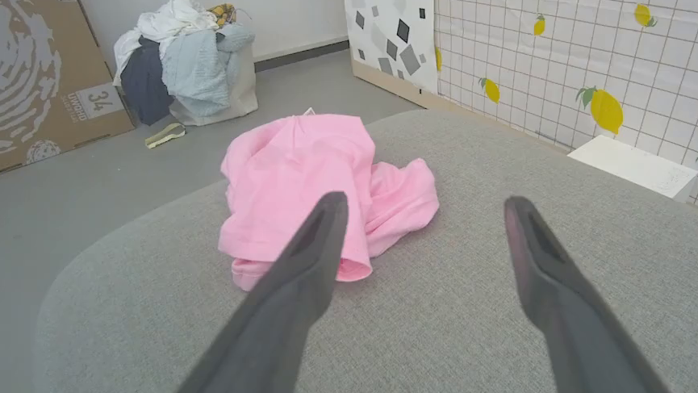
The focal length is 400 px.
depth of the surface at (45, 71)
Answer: 131.7 centimetres
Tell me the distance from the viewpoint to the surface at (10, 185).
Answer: 134.3 centimetres
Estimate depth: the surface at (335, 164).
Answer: 32.3 centimetres
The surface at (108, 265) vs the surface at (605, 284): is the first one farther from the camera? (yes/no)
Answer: Yes
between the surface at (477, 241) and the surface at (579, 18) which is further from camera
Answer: The surface at (579, 18)
